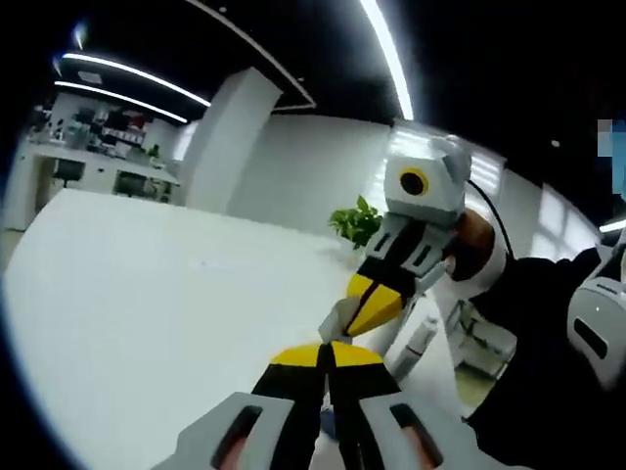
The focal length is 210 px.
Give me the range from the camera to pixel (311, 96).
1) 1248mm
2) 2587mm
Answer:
2
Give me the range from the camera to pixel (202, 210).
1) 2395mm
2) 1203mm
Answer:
1
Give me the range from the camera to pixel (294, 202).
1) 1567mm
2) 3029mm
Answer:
2
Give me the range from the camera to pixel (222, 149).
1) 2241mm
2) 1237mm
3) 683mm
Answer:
1
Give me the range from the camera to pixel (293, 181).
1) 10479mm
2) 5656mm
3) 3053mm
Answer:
3
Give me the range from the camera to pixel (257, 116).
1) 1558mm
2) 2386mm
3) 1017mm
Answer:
2
